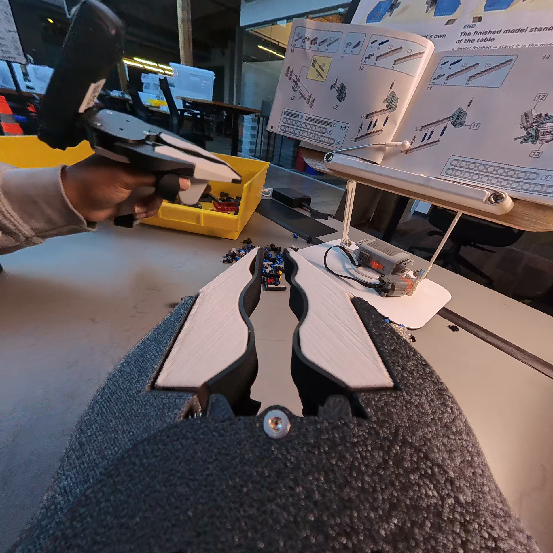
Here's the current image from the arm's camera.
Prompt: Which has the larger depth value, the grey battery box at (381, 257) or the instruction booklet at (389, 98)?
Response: the grey battery box

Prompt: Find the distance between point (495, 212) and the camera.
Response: 23.0cm

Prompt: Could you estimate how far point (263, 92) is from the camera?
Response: 496.8cm

